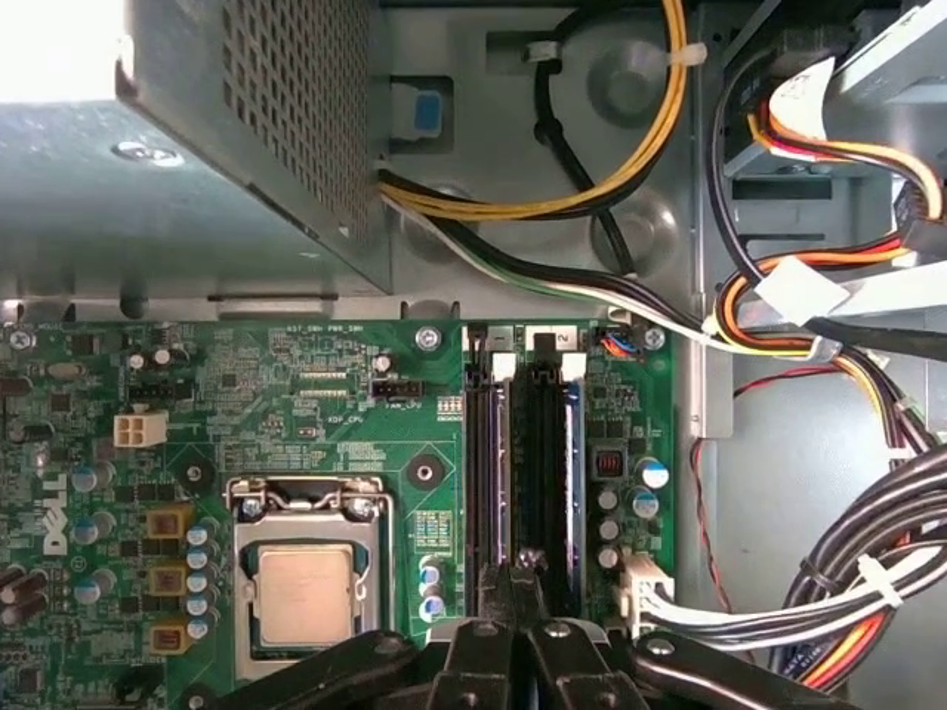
If the camera were level and pointing due north, would the processor socket at (x=304, y=607) be toward the east or west?
=> west
If something struck the processor socket at (x=304, y=607) on its left as seen in the photo, would the processor socket at (x=304, y=607) move toward the middle or the edge of the frame?
=> the middle
